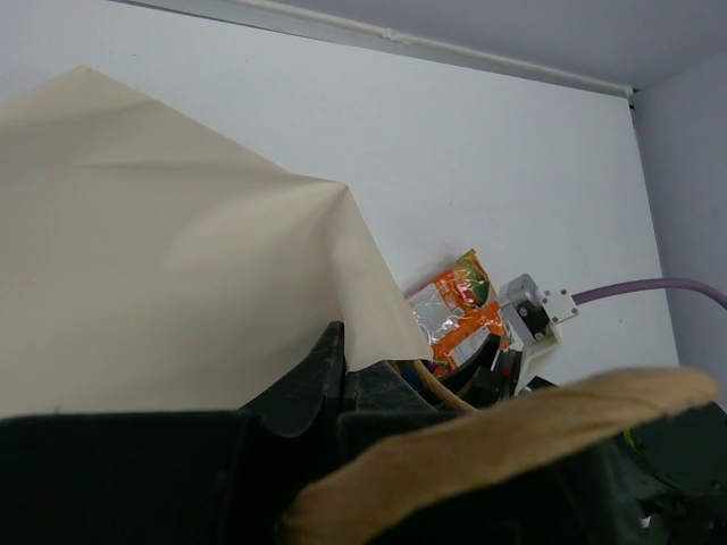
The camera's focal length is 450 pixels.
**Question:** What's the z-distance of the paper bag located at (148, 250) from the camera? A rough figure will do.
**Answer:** 34 cm

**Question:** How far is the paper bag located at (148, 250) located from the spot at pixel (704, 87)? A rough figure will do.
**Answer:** 89 cm

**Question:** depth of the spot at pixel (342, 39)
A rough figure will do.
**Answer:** 51 cm

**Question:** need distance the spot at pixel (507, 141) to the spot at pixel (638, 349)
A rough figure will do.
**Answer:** 40 cm

